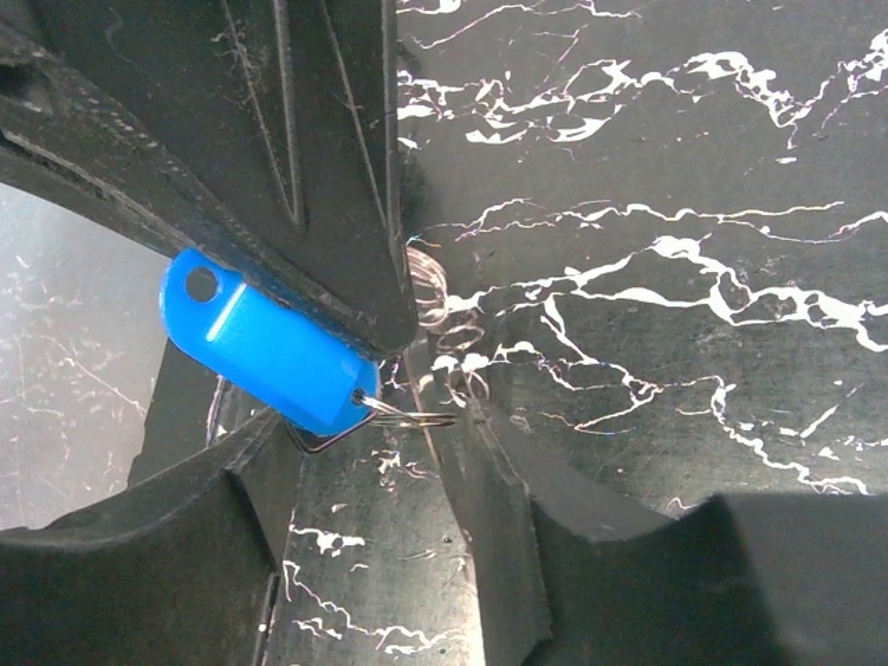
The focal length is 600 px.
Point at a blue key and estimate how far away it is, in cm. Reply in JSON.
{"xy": [247, 339], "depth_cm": 10.5}
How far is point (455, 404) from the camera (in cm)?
30.2
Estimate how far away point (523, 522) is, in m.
0.072
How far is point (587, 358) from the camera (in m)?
0.284
